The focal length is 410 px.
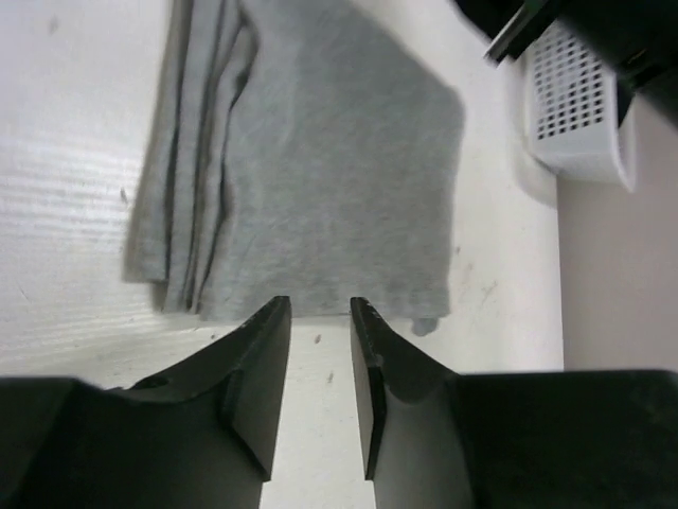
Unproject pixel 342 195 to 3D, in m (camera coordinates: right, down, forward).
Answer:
(0.007, -0.038, 0.241)

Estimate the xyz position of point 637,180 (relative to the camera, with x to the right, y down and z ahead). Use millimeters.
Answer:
(487, -127, 649)

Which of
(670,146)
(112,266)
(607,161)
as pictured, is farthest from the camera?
(670,146)

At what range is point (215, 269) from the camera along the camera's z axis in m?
0.19

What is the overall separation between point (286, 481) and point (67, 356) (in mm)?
134

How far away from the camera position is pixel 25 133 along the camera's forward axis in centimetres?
14.3

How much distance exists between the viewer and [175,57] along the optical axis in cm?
18.4

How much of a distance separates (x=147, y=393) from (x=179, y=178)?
0.441 feet

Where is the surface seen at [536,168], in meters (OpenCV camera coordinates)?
(0.297, -0.133, 0.593)

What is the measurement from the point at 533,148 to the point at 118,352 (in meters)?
0.57

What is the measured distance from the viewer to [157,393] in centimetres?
6.5

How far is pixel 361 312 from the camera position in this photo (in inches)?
4.90

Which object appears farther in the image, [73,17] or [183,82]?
[183,82]

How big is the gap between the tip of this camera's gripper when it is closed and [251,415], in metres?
0.06

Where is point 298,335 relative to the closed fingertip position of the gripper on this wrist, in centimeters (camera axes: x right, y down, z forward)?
(-1.4, 2.6, 8.5)

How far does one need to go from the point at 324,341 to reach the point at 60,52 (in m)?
0.19

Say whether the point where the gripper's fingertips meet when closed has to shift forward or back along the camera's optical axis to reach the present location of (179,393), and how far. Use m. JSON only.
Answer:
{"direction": "back", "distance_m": 0.084}

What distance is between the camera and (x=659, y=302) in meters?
0.62

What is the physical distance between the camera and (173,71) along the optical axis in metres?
0.18

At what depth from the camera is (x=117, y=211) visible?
16.4cm

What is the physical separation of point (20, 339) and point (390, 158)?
0.708 ft

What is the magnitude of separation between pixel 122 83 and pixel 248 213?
2.93 inches

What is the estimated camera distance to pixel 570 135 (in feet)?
1.69

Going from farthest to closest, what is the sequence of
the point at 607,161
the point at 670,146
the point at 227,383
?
the point at 670,146 > the point at 607,161 > the point at 227,383

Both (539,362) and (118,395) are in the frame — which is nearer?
(118,395)

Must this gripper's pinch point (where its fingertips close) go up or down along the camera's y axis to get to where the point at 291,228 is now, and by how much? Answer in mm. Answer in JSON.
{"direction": "up", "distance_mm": 33}

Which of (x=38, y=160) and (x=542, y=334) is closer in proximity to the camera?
(x=38, y=160)
